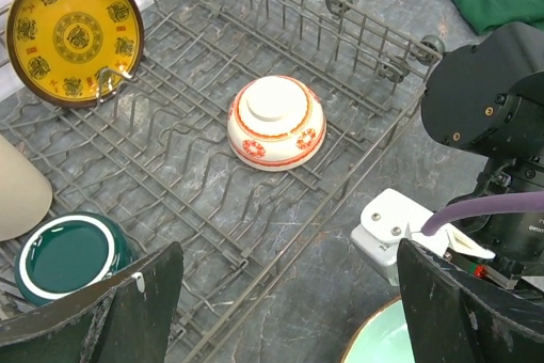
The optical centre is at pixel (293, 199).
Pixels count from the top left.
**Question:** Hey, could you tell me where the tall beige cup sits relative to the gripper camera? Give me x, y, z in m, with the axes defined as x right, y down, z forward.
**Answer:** (-0.263, -0.002, 0.370)

